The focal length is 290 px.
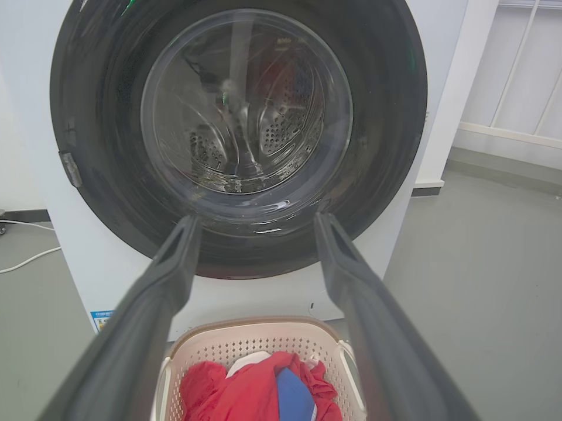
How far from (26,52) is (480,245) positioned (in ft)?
4.247

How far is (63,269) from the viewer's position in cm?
82.2

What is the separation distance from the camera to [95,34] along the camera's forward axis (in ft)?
0.973

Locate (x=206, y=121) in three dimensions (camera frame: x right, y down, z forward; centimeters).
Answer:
(-11.4, -13.6, 43.0)

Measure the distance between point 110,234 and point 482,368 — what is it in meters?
0.812

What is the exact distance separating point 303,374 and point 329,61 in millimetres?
516

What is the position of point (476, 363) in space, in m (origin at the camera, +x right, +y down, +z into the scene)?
(0.443, 0.348, 0.659)

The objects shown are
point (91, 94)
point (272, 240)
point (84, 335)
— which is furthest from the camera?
point (84, 335)

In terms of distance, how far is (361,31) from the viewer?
346 mm

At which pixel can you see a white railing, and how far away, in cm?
[559,141], 150.5 cm

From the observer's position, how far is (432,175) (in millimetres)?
1334

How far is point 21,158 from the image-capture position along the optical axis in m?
0.899

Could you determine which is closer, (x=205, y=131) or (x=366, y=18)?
(x=366, y=18)

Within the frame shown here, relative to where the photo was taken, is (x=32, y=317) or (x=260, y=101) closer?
(x=260, y=101)

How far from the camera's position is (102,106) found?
341 millimetres

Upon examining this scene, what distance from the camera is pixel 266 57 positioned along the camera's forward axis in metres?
0.388

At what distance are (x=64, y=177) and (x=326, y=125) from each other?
39.6cm

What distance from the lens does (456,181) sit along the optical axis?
60.24 inches
